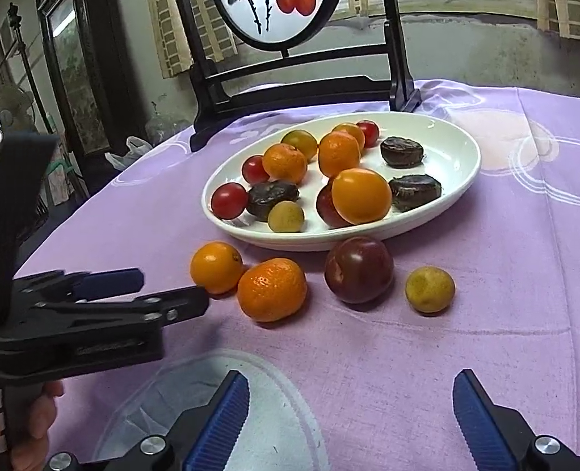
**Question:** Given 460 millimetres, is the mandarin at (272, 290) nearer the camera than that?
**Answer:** yep

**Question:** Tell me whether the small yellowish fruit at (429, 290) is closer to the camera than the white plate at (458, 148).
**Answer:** yep

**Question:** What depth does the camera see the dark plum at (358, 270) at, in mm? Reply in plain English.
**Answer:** The camera sees the dark plum at (358, 270) at a depth of 193 millimetres.

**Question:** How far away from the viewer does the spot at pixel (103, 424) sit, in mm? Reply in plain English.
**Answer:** The spot at pixel (103, 424) sits 186 millimetres from the camera.

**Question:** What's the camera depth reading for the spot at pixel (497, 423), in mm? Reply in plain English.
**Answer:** The spot at pixel (497, 423) appears at a camera distance of 70 millimetres.

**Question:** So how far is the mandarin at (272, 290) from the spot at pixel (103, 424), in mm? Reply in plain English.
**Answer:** The distance of the mandarin at (272, 290) from the spot at pixel (103, 424) is about 150 millimetres.

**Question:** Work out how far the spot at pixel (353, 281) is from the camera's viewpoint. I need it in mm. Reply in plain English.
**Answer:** The spot at pixel (353, 281) sits 193 millimetres from the camera.

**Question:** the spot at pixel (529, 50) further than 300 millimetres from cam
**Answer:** yep

